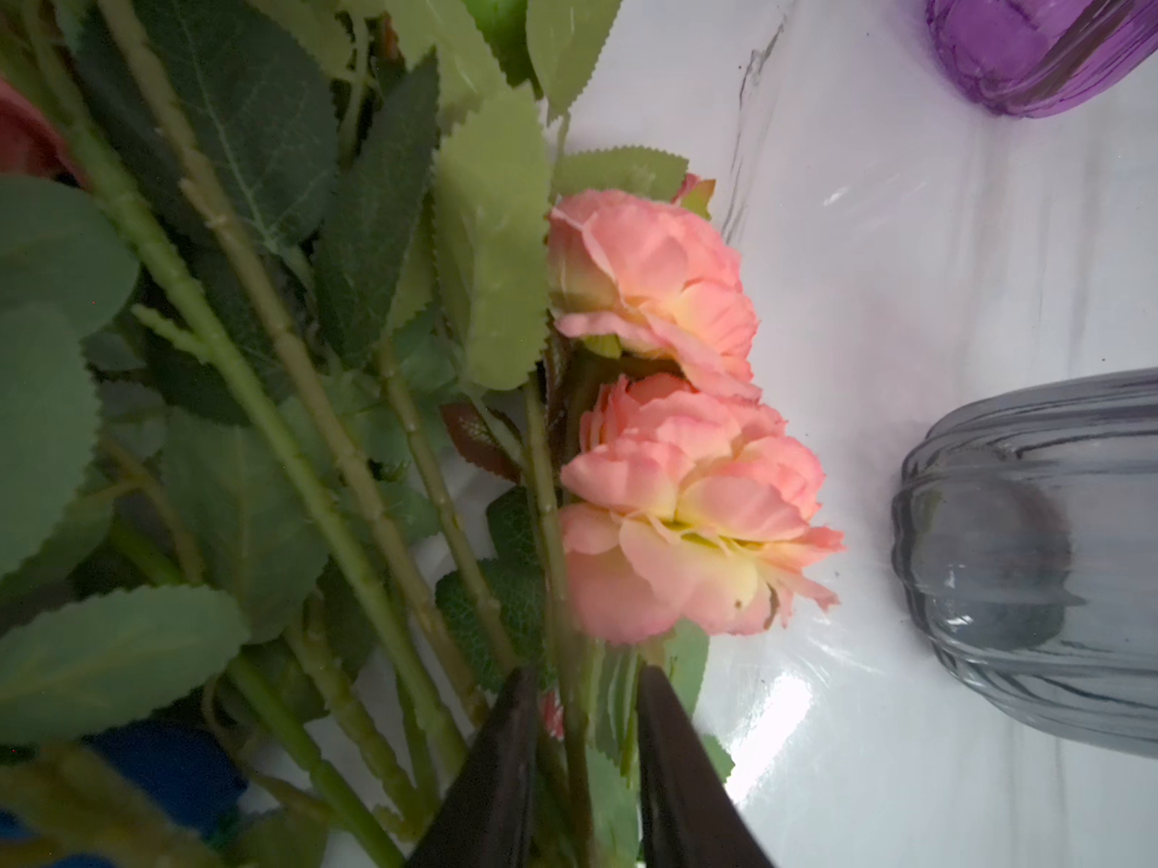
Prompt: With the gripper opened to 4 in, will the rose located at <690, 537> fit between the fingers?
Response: Yes

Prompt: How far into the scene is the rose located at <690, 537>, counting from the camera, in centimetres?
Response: 9.4 cm

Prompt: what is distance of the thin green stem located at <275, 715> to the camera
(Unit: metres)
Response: 0.102 m

